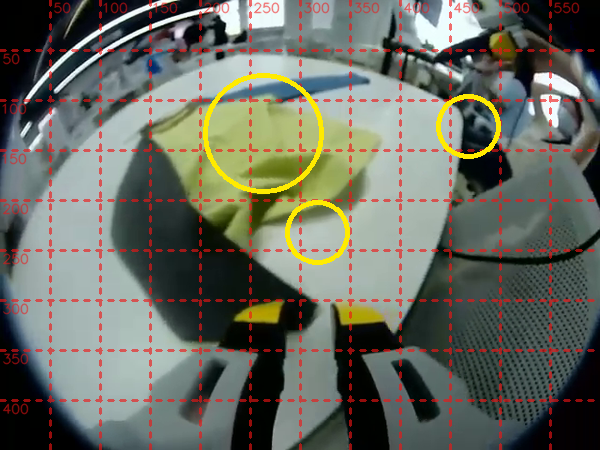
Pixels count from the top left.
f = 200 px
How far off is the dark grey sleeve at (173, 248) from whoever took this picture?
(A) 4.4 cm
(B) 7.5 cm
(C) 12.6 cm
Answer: C
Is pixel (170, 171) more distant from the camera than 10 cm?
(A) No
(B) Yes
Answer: B
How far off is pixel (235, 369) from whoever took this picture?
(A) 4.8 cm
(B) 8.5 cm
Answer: A
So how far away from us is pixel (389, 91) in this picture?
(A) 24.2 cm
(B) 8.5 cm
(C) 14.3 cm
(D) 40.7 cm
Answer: D
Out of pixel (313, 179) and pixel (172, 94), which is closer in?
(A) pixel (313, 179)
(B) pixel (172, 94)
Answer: A
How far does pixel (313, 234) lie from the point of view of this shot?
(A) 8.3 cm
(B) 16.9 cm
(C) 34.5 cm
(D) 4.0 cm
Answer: B
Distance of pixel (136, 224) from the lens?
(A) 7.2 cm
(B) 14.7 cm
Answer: B
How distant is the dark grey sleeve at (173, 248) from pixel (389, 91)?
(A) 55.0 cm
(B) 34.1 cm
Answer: A
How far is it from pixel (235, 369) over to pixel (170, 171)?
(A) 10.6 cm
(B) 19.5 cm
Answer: B
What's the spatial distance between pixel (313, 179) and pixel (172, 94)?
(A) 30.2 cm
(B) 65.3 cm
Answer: B
